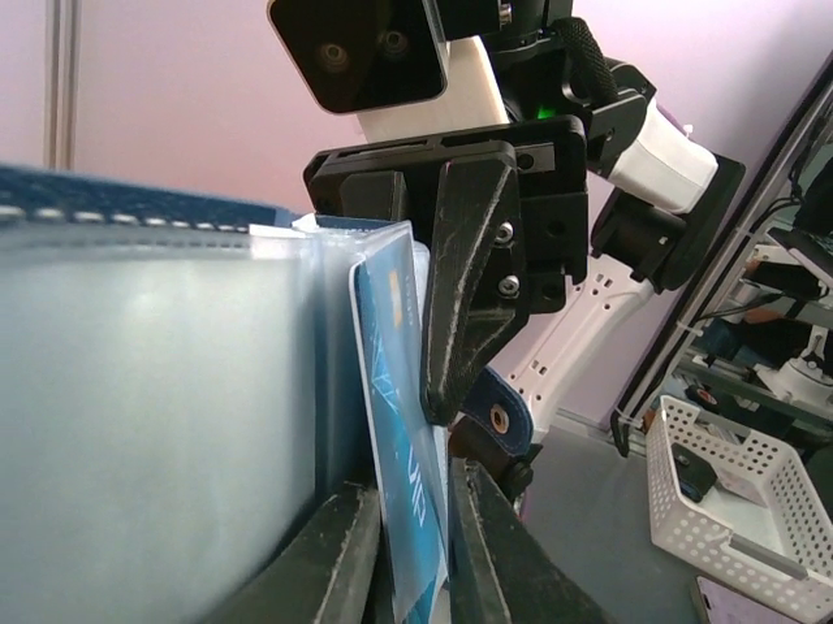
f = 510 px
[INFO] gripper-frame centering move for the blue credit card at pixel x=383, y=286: left 6 mm / up 38 mm
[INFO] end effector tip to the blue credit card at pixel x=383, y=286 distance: 39 mm
